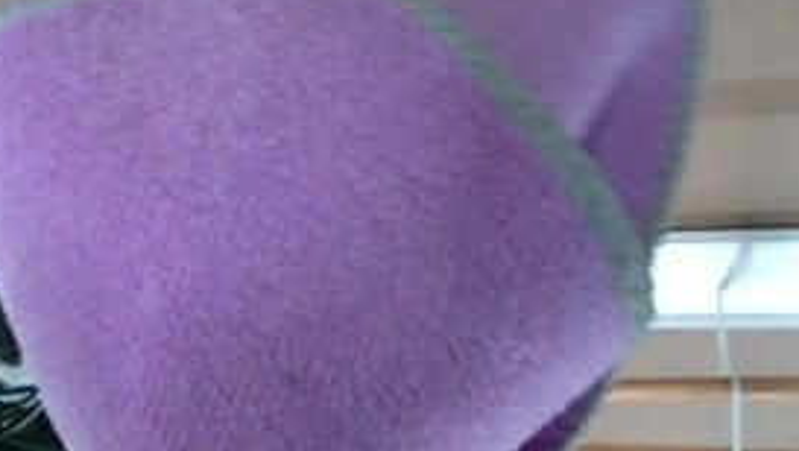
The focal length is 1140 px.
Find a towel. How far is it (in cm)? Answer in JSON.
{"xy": [314, 221], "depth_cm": 15.2}
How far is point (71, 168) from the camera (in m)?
0.159
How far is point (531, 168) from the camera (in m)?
0.151
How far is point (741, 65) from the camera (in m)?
0.527
